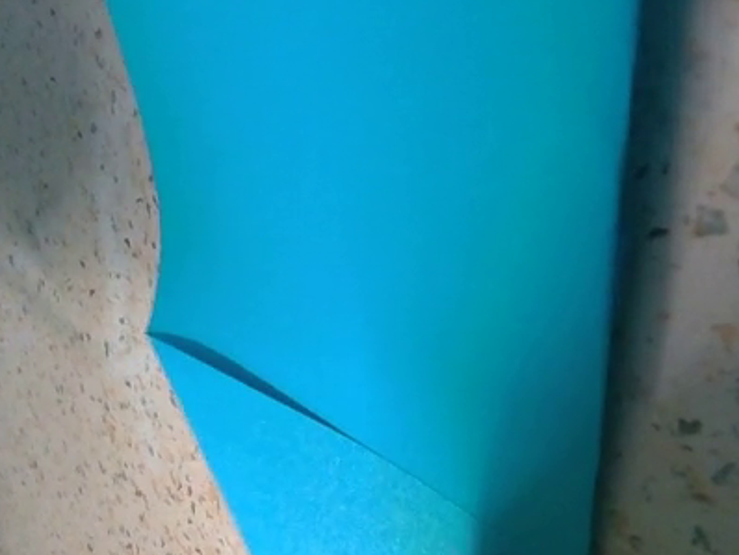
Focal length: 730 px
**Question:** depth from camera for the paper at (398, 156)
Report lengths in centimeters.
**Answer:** The paper at (398, 156) sits about 8.9 cm away.

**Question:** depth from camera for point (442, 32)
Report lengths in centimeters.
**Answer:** Point (442, 32) sits about 8.1 cm away.

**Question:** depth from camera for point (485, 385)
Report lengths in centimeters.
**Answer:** Point (485, 385) sits about 8.4 cm away.

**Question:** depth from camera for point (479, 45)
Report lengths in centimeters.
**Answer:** Point (479, 45) sits about 7.7 cm away.

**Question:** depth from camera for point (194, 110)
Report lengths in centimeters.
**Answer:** Point (194, 110) sits about 12.6 cm away.

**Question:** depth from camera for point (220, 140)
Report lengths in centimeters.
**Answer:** Point (220, 140) sits about 12.1 cm away.

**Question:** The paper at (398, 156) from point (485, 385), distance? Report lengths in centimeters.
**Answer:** Somewhere around 2.9 cm.

